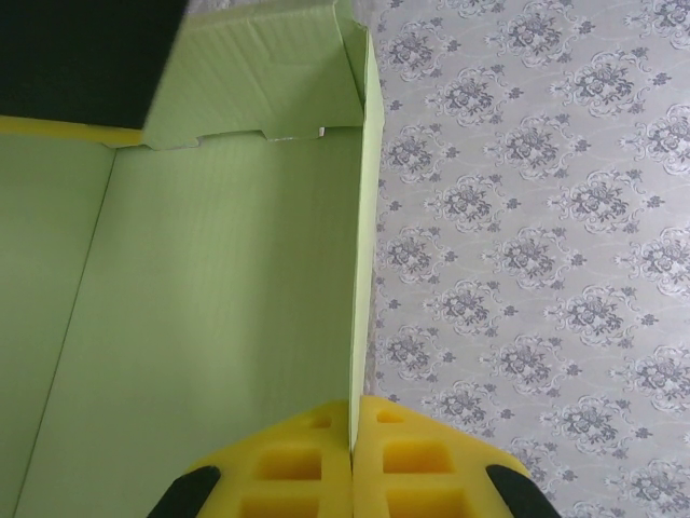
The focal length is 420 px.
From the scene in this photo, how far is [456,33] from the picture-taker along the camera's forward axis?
46.0 cm

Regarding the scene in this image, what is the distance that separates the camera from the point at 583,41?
420mm

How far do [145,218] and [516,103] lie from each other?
1.331 ft

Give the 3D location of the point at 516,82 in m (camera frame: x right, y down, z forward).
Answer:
(0.181, -0.187, 0.443)

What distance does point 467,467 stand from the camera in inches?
2.47

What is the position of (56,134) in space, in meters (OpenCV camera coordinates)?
(-0.052, -0.023, 0.075)

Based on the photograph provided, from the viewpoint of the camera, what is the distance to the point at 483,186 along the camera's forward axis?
461 mm

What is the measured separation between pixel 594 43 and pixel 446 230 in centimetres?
23.5

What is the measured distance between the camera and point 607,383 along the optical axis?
17.04 inches

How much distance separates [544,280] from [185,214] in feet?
1.282

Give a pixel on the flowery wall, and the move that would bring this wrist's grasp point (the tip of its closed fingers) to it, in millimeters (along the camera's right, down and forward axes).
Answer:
(539, 216), offset (204, -81, 351)

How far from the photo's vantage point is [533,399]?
458mm

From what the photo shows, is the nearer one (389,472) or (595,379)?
(389,472)

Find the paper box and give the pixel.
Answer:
(216, 281)

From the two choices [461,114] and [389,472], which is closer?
[389,472]

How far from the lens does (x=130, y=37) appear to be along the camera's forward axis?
60 millimetres

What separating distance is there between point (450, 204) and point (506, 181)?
0.063 m

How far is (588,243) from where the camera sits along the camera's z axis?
43.1cm

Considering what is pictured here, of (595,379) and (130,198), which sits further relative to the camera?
(595,379)
